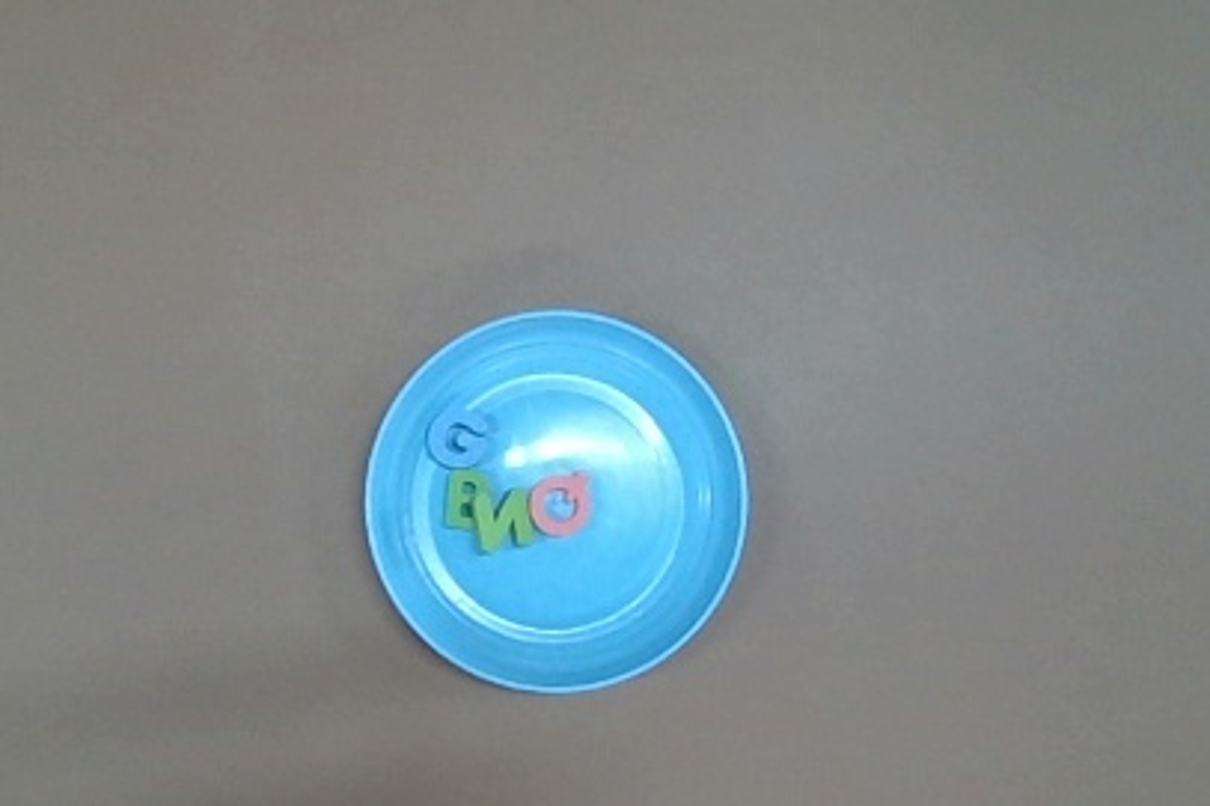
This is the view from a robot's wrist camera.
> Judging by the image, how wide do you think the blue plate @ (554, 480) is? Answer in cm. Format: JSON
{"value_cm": 19.8}
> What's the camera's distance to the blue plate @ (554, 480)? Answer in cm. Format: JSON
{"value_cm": 61.4}
